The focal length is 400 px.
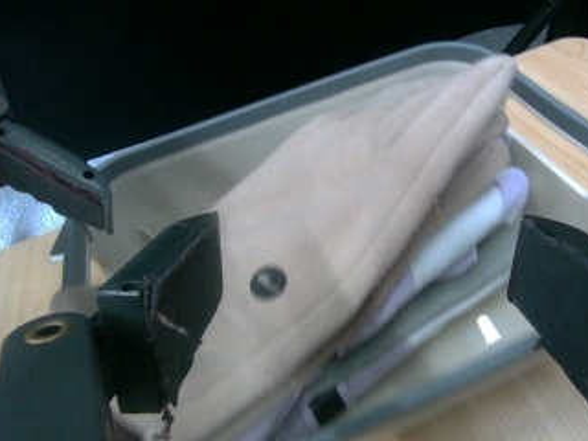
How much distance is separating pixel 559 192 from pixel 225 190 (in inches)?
8.13

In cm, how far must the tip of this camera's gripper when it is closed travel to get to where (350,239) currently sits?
4.9

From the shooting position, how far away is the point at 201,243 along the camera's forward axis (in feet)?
0.239

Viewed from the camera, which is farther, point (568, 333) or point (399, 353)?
point (399, 353)

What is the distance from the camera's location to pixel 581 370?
2.79 inches

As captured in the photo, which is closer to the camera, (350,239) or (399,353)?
(350,239)

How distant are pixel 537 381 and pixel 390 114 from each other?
0.158 metres

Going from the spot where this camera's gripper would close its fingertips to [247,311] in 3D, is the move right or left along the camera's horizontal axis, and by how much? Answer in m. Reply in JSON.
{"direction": "left", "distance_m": 0.036}

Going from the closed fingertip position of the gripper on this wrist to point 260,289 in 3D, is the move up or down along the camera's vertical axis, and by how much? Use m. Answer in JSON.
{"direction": "down", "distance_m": 0.021}

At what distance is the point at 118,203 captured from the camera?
0.837ft

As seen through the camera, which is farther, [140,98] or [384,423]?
[140,98]

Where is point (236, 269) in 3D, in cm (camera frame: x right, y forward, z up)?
(-2.4, 17.0, -2.0)

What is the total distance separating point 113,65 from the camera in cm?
97.4

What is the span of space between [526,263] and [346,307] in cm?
7.6

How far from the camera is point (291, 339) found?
14.9cm

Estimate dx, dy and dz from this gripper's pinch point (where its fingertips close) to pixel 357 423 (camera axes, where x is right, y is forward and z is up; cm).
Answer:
(0.2, 1.5, -5.9)

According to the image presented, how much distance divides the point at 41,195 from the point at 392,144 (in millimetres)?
135

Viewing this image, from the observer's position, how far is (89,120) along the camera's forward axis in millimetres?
1064

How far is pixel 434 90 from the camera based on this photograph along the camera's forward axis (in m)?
0.186

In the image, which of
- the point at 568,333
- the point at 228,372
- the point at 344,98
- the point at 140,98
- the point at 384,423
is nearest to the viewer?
the point at 568,333

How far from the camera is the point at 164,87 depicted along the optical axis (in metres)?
1.027

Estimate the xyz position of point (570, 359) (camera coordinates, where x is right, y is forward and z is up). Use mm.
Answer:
(54, 74, -27)

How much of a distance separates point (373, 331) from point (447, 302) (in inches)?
1.88

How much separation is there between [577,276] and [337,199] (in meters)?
0.109

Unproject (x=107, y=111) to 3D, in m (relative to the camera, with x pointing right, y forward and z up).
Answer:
(-0.470, 1.051, 0.278)

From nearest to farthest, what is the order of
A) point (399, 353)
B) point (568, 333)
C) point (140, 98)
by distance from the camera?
point (568, 333), point (399, 353), point (140, 98)

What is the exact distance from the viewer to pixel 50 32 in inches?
35.90
